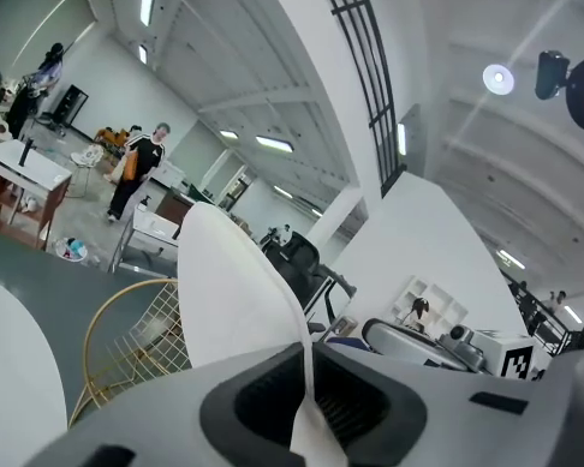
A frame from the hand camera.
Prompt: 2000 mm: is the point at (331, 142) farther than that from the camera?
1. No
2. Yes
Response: 2.

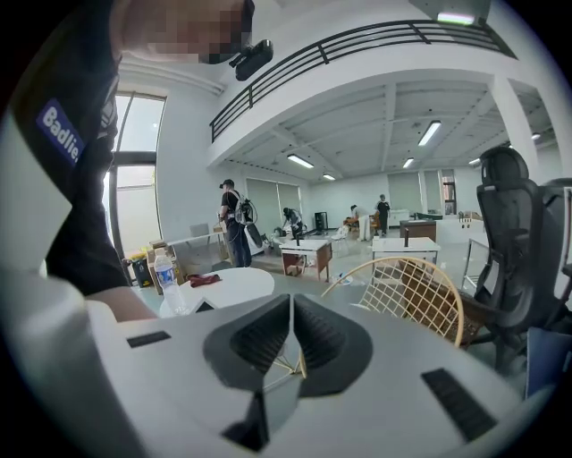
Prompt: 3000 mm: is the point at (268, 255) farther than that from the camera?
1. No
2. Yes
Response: 2.

